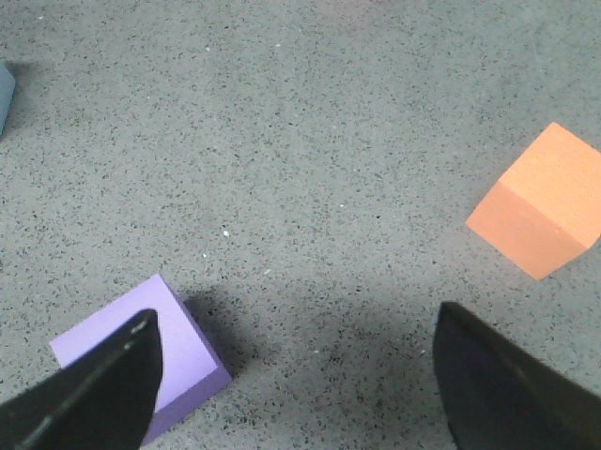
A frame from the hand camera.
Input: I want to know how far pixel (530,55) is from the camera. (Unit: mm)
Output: 391 millimetres
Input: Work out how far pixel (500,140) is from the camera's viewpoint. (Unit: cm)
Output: 35.5 centimetres
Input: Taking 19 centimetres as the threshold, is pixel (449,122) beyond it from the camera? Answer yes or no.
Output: yes
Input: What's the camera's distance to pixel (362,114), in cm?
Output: 36.3 centimetres
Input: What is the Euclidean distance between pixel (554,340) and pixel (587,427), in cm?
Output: 26.0 centimetres
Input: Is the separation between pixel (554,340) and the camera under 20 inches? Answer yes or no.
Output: yes
